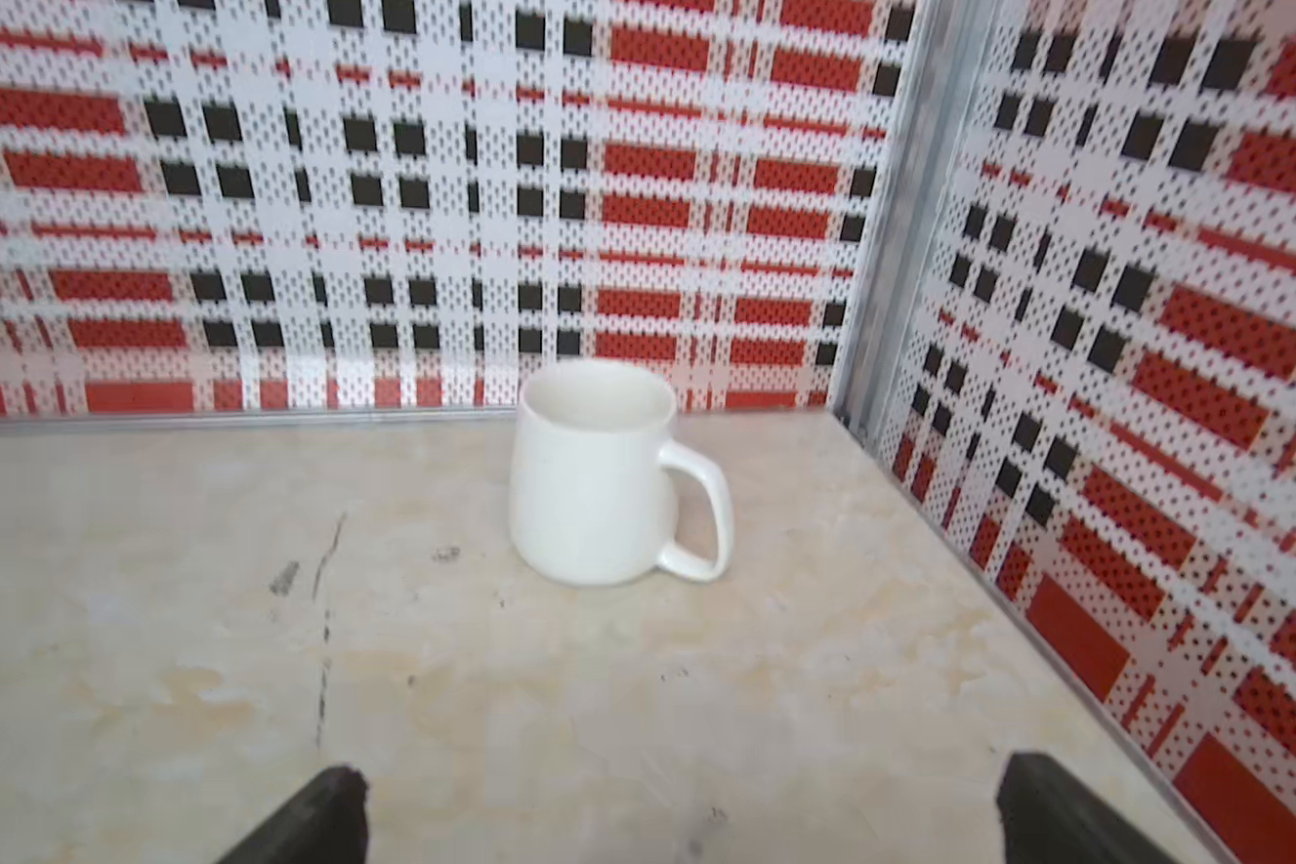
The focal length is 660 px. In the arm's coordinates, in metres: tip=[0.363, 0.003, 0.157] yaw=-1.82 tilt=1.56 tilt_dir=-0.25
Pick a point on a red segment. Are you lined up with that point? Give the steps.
Red segment: pixel (1268, 836)
Spot straight below the gripper: below the image
Error right in the image: about 0.285 m
Error up in the image: about 0.125 m
Image right, in the arm's axes = (cos(yaw), sin(yaw)) = (cos(-1.82), sin(-1.82)) = (-0.247, -0.969)
Image up, in the arm's axes = (-sin(yaw), cos(yaw)) = (0.969, -0.247)
Move = error right * image right + error up * image up = 0.285 * (-0.247, -0.969) + 0.125 * (0.969, -0.247) = (0.051, -0.307) m
New position = tip + move = (0.363, 0.003) + (0.051, -0.307) = (0.414, -0.304) m
Distance to move = sqrt(0.051^2 + (-0.307)^2) = 0.311 m
Lined up (within 0.02 m)? 0.311 >= 0.02, so no
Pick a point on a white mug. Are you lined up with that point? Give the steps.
White mug: pixel (597, 449)
Spot straight below the gripper: below the image
Error right in the image: about -0.032 m
Error up in the image: about 0.208 m
Image right, in the arm's axes = (cos(yaw), sin(yaw)) = (cos(-1.82), sin(-1.82)) = (-0.247, -0.969)
Image up, in the arm's axes = (-sin(yaw), cos(yaw)) = (0.969, -0.247)
Move = error right * image right + error up * image up = -0.032 * (-0.247, -0.969) + 0.208 * (0.969, -0.247) = (0.209, -0.020) m
New position = tip + move = (0.363, 0.003) + (0.209, -0.020) = (0.572, -0.017) m
Distance to move = sqrt(0.209^2 + (-0.020)^2) = 0.210 m
Lined up (within 0.02 m)? 0.210 >= 0.02, so no
